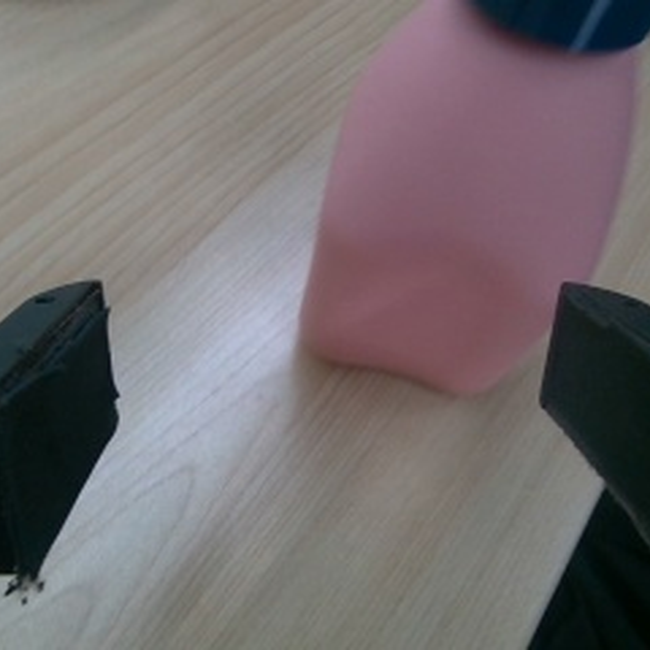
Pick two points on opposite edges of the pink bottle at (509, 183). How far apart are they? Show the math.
True size ≈ 6.3 cm
Edge pixels: (340, 140), (613, 210)
Size in the image = √((613 − 340)² + (210 − 140)²) = 282 px
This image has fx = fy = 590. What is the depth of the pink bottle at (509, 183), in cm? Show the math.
Depth = focal length × true size ÷ size in the image = 590 × 6.3 ÷ 282 = 13.2 cm
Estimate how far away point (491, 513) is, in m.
0.17
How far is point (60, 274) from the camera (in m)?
0.20
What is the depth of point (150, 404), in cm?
17.9
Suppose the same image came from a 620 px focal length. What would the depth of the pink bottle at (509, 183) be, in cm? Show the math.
Depth = focal length × true size ÷ size in the image = 620 × 6.3 ÷ 282 = 13.9 cm
